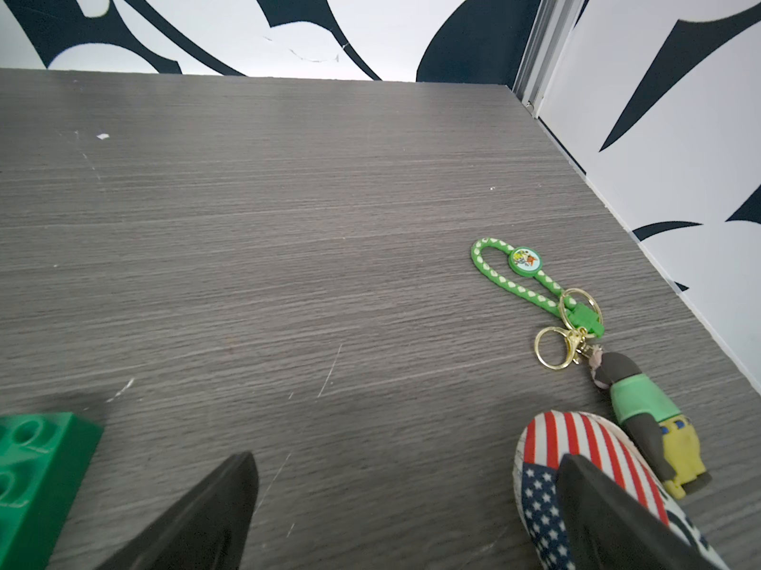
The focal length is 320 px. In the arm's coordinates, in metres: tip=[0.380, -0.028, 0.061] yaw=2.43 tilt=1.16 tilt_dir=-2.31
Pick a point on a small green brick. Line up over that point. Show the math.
Small green brick: pixel (38, 442)
Where the gripper would land: (405, 501)
Error right in the image ≈ -0.134 m
Error up in the image ≈ 0.010 m
Image right, in the arm's axes = (cos(yaw), sin(yaw)) = (cos(2.43), sin(2.43)) = (-0.757, 0.653)
Image up, in the arm's axes = (-sin(yaw), cos(yaw)) = (-0.653, -0.757)
Move = error right × image right + error up × image up = -0.134 × (-0.757, 0.653) + 0.010 × (-0.653, -0.757) = (0.095, -0.095) m
Goal = tip + move = (0.380, -0.028) + (0.095, -0.095) = (0.475, -0.123) m
Length of the move = √(0.095² + (-0.095)²) = 0.134 m
Lined up already (within 0.02 m)? 0.134 ≥ 0.02, so no
